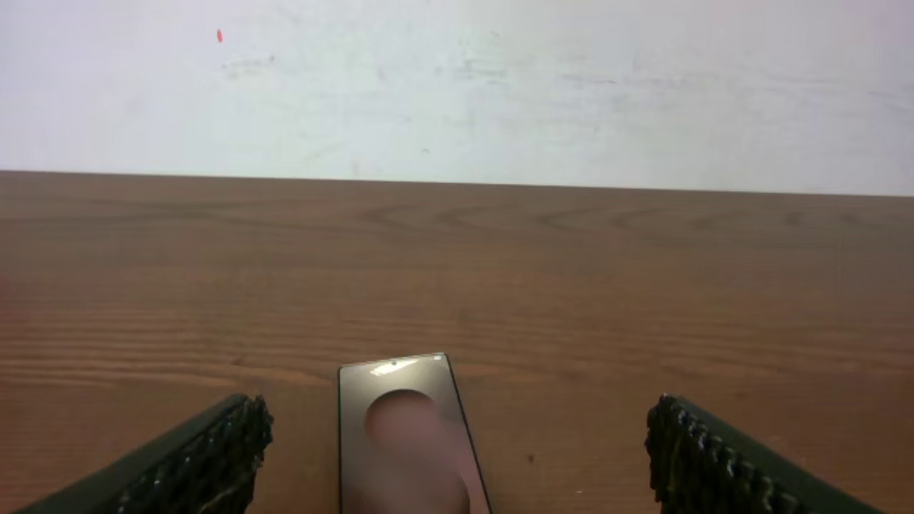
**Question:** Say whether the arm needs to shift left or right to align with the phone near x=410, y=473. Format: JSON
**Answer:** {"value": "left"}

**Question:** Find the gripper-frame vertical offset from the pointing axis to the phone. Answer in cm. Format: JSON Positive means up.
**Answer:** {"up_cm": -14.7}

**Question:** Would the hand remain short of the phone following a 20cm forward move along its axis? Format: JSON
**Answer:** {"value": false}

